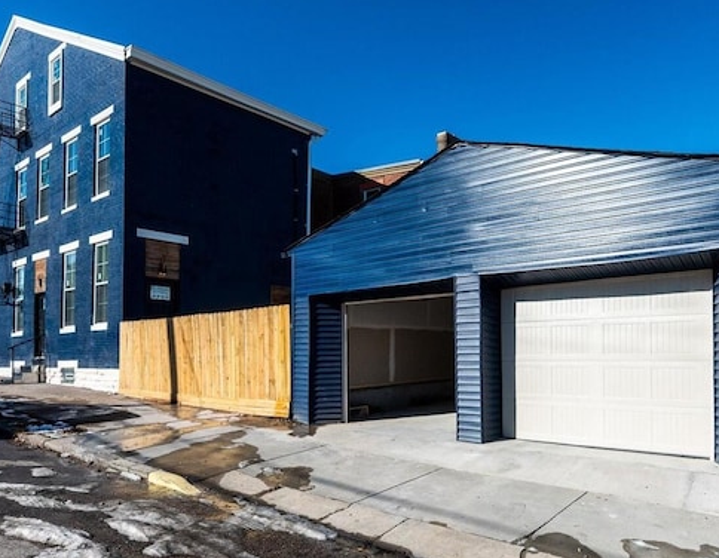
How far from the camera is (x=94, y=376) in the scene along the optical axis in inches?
686

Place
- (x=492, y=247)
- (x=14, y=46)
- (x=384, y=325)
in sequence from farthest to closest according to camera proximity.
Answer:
(x=14, y=46)
(x=384, y=325)
(x=492, y=247)

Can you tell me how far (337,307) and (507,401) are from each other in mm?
3563

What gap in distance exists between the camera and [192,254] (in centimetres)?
1852

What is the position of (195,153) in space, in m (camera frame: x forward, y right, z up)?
(18.64, -4.77, 3.66)

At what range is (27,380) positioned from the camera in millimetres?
20159

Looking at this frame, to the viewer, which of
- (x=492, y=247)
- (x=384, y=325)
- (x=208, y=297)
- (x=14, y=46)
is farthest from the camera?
(x=14, y=46)

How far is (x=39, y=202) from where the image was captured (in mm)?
20873

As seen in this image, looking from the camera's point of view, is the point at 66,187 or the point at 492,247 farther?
the point at 66,187

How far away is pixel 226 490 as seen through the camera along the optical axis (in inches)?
292

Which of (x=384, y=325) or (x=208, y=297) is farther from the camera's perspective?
(x=208, y=297)

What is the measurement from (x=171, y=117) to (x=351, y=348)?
951 centimetres

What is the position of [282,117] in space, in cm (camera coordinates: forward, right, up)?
(2095, -251, 530)

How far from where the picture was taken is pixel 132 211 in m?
16.9

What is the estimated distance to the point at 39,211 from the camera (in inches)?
821

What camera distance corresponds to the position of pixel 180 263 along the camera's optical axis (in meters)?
18.2

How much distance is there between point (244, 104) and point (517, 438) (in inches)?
558

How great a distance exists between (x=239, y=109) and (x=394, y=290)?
11.5 meters

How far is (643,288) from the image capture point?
8342 mm

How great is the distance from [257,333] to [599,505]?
7506mm

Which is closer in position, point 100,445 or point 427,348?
point 100,445

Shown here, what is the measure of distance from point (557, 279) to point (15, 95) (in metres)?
21.2

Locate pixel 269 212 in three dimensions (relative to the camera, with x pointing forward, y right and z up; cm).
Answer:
(2086, -291, 216)
